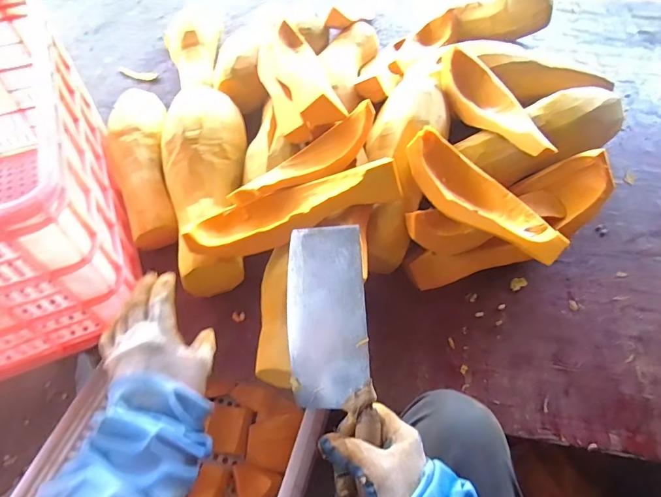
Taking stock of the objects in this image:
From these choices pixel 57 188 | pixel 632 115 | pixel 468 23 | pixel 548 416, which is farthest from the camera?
pixel 468 23

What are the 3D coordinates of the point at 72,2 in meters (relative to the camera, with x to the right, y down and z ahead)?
(-0.749, -0.713, 1.177)

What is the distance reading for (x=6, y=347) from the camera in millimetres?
533

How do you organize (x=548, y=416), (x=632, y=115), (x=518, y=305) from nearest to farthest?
1. (x=548, y=416)
2. (x=518, y=305)
3. (x=632, y=115)

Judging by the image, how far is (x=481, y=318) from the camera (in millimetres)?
623

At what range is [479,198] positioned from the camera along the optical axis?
61.5 cm

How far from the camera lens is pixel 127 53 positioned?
3.442ft

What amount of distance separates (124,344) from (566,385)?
56.4 cm

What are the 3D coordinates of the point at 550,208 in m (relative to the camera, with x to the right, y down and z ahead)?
(0.363, -0.066, 0.668)

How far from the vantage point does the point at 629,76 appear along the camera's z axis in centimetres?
93.5

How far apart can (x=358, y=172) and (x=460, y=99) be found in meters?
0.274

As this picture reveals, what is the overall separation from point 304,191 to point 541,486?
0.585m

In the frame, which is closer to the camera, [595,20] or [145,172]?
[145,172]

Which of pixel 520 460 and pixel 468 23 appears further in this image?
pixel 468 23

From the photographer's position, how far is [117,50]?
3.466 feet

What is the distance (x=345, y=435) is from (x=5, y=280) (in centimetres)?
41.3

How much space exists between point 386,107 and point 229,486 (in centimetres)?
77.0

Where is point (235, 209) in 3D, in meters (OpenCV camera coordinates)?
(-0.141, -0.058, 0.603)

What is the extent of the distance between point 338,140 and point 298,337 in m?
0.350

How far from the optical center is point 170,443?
0.345 metres

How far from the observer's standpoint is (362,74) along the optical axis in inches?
34.45

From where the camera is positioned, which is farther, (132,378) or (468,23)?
(468,23)

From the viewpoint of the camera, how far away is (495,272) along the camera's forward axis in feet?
2.148
